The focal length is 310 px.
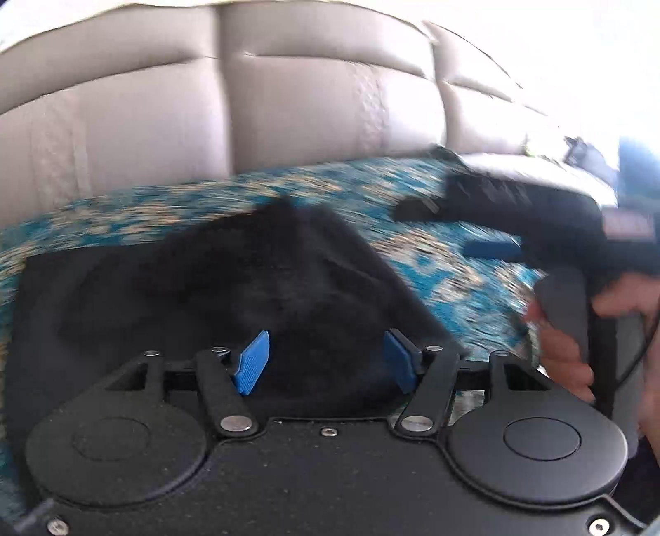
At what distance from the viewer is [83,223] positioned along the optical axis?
35.5 centimetres

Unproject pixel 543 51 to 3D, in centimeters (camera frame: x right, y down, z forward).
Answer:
(115.9, -112.9, 104.6)

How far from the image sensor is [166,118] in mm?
448

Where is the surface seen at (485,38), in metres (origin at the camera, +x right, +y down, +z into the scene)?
(0.623, -0.883, 0.863)

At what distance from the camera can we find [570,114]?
4.379ft

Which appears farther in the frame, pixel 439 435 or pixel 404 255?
pixel 404 255

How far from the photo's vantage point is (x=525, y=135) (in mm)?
1097

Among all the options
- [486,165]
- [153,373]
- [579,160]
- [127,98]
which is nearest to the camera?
[153,373]

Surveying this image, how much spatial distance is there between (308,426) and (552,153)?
1637 mm

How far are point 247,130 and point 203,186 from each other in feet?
0.541

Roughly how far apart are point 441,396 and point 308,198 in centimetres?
37.2

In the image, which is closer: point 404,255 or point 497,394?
point 497,394

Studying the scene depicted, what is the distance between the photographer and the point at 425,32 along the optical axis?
0.739 metres

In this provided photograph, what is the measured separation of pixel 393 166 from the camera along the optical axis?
593 millimetres

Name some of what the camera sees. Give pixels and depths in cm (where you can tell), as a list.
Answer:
- black pants [231, 289]
- blue-and-tan patterned throw [433, 264]: 32.4 cm

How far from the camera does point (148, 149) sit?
1.455ft

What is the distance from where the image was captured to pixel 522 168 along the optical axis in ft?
2.872

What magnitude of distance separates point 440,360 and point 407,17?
3.214 ft
